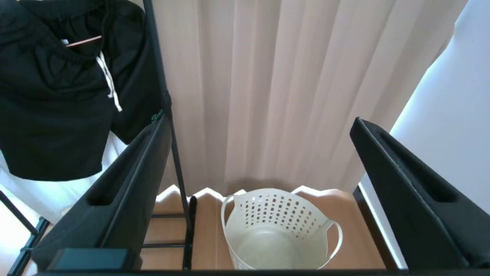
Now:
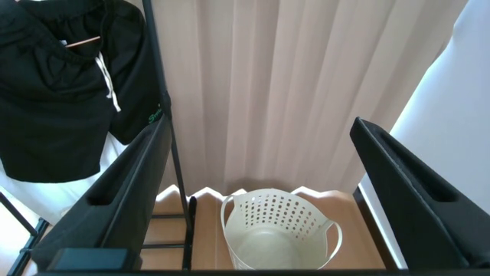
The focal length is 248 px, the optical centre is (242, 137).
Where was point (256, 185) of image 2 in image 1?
[257, 185]
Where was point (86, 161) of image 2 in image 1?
[88, 160]
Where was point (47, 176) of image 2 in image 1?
[47, 175]
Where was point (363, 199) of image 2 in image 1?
[363, 198]
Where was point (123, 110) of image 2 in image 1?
[124, 109]
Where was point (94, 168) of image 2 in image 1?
[96, 167]
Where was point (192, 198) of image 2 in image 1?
[192, 198]
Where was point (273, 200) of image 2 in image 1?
[274, 200]
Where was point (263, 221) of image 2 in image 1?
[263, 221]
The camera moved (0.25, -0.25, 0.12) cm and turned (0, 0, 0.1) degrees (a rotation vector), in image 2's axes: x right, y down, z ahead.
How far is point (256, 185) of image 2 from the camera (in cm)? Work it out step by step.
Same point in image 1: (257, 185)
Lens distortion: small
Without the rotation = (257, 185) rotated by (0, 0, -0.1) degrees = (257, 185)
Parallax in x = 257 - 256 = 1 px, too small to triangulate
Depth ~ 139.9 cm
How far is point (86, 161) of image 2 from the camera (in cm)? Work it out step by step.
Same point in image 1: (88, 160)
Lens distortion: small
Without the rotation = (88, 160) rotated by (0, 0, -0.1) degrees = (88, 160)
Parallax in x = 88 - 86 = 2 px, too small to triangulate
Depth ~ 78.8 cm
